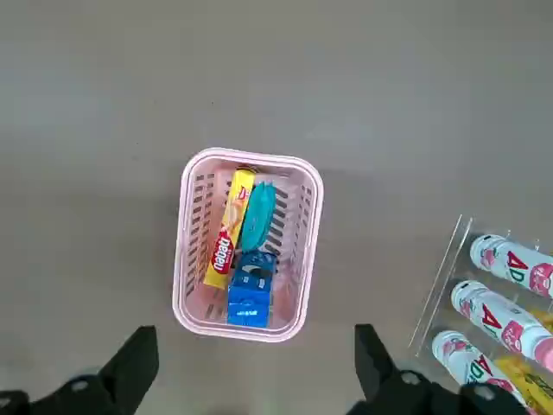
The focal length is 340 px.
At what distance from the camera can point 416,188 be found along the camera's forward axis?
2.034ft

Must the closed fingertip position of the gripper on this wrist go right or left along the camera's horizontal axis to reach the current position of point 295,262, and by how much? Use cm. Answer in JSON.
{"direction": "right", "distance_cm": 3.9}

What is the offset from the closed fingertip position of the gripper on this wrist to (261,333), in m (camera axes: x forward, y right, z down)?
(0.350, -0.016, 0.134)

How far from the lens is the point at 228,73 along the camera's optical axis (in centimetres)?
59.0

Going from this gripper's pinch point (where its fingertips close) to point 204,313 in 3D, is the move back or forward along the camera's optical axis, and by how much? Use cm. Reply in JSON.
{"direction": "forward", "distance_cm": 37.8}

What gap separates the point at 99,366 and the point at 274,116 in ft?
1.980

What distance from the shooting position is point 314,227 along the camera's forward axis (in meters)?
0.477

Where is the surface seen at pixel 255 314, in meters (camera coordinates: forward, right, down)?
(0.469, -0.032, 0.148)

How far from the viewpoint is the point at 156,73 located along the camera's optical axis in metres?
0.589

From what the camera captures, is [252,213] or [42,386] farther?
[42,386]

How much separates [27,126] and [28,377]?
49.8cm

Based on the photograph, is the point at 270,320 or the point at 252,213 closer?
the point at 270,320

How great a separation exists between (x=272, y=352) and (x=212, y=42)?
593 millimetres

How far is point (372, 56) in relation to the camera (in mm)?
586

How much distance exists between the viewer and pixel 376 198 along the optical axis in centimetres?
62.3

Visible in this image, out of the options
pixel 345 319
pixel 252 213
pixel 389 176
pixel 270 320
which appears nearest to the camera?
pixel 270 320

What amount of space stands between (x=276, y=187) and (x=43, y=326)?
1.763 feet

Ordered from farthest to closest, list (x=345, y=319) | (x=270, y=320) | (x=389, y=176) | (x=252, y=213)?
(x=345, y=319), (x=389, y=176), (x=252, y=213), (x=270, y=320)

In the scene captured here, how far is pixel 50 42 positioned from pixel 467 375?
2.950 feet

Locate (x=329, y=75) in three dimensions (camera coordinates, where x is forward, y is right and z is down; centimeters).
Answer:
(59.1, 9.2, -23.6)

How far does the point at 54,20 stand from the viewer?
57.5cm

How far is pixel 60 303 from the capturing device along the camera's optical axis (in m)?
0.651

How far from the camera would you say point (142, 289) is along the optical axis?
0.648 meters

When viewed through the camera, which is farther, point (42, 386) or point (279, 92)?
point (42, 386)

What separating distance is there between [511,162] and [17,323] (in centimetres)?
99.8

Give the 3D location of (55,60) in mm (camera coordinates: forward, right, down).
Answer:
(585, -392, -261)

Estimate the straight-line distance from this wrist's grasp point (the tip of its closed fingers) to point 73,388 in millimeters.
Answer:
79
